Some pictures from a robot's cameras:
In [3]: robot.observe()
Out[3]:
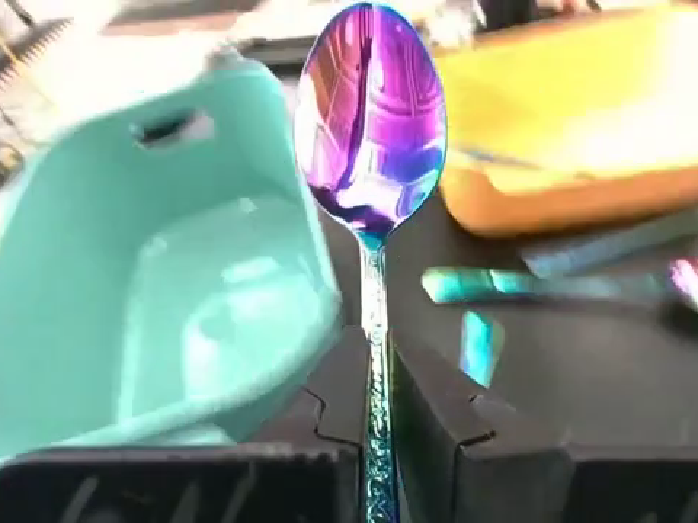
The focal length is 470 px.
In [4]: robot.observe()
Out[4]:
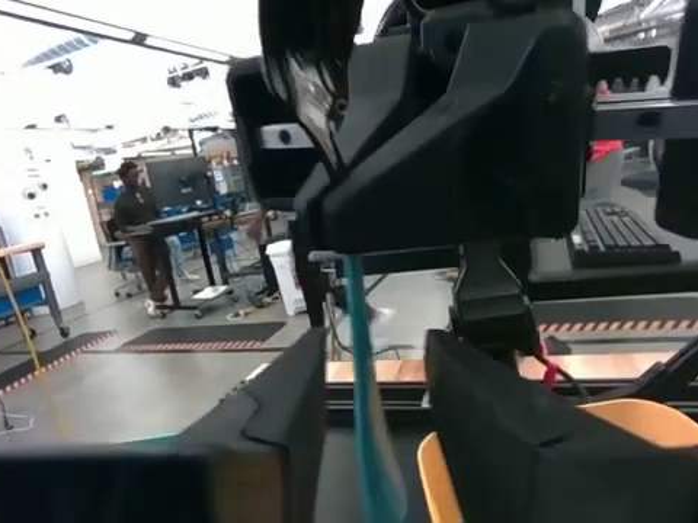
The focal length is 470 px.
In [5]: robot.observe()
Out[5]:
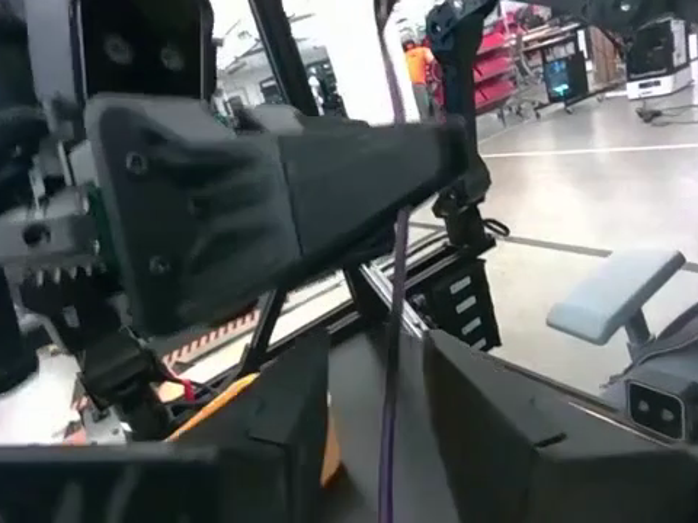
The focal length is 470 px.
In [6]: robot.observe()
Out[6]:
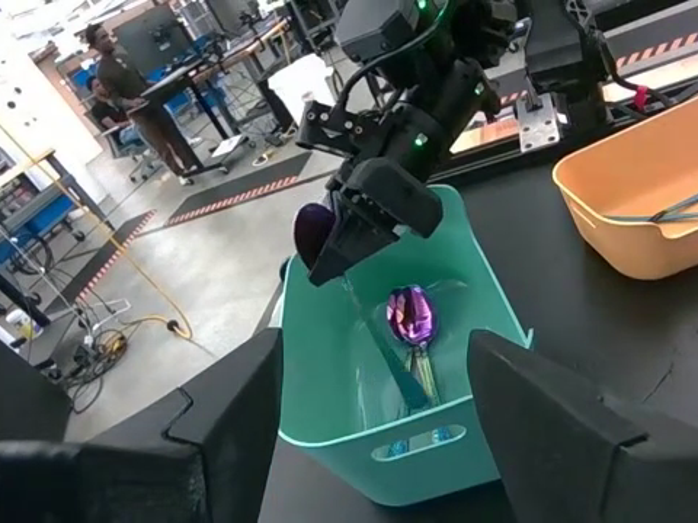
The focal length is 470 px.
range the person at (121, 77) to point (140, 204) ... 1.433 m
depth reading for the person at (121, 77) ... 4.032 m
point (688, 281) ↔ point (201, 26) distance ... 5.128 m
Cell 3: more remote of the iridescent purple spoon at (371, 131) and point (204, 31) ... Point (204, 31)
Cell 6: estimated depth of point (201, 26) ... 4.614 m
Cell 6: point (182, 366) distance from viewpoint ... 2.331 m
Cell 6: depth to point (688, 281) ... 0.403 m
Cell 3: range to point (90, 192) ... 0.358 m
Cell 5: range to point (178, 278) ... 0.113 m
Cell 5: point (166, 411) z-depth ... 0.621 m
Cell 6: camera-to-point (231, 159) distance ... 4.745 m
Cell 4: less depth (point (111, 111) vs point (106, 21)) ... Point (106, 21)
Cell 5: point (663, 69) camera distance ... 4.567 m
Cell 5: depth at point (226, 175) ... 0.114 m
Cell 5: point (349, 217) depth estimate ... 0.105 m
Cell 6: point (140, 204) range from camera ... 5.038 m
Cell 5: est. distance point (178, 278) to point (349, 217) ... 0.044 m
